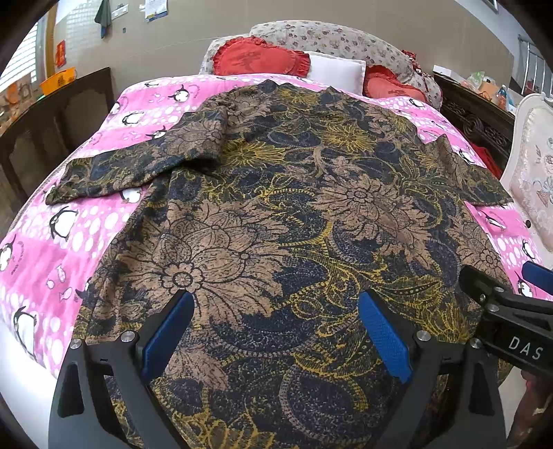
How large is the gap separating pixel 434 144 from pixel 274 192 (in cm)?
37.7

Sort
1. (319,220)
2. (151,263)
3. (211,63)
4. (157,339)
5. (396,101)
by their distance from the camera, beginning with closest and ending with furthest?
(157,339), (151,263), (319,220), (396,101), (211,63)

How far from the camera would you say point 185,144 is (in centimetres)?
21.5

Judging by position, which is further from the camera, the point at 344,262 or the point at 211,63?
the point at 211,63

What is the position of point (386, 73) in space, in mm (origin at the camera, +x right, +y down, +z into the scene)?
(561, -805, 747)

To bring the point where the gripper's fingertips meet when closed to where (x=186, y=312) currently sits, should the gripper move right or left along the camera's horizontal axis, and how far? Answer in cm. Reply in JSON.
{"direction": "left", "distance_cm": 4.6}

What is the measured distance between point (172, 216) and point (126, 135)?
27.0 centimetres

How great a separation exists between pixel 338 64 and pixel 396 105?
42.4 centimetres

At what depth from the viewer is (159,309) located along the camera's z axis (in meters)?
0.126

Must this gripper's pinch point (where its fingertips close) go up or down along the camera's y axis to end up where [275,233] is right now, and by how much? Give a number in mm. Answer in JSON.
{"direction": "up", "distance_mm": 33}

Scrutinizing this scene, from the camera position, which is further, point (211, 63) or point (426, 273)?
point (211, 63)

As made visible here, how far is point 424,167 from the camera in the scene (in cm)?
26.8

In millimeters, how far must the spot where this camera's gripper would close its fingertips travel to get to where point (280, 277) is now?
16

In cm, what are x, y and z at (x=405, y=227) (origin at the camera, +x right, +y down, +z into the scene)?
(13.7, -0.4, 19.7)

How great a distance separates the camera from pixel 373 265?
0.149 metres

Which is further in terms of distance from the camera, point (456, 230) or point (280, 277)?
point (456, 230)

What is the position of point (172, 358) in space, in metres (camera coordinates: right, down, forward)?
(-0.065, 0.079, 0.103)

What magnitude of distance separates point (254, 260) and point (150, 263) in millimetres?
85

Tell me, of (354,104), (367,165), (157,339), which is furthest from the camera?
(354,104)

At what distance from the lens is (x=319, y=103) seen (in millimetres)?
337

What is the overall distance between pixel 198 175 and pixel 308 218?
0.123 metres

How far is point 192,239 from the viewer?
0.168m

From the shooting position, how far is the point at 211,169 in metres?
0.225

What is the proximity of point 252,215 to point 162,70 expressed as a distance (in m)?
1.553

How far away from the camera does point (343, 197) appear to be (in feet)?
0.691

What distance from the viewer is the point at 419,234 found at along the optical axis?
0.188 meters

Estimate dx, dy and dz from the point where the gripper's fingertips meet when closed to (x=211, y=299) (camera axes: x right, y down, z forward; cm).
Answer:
(-4.4, 1.1, 0.3)
